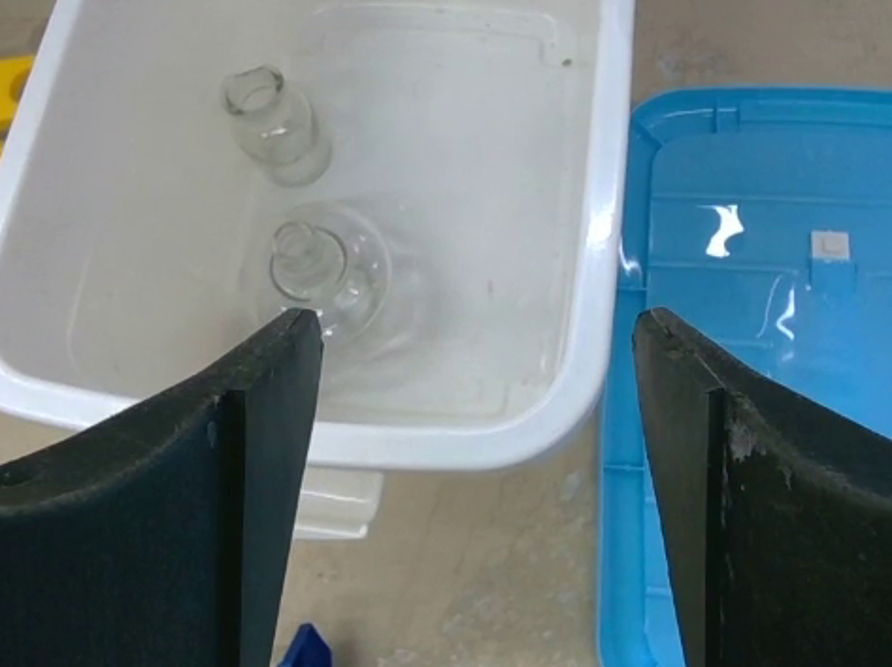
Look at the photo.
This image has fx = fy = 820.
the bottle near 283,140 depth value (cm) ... 44.5
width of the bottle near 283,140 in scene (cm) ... 4.3
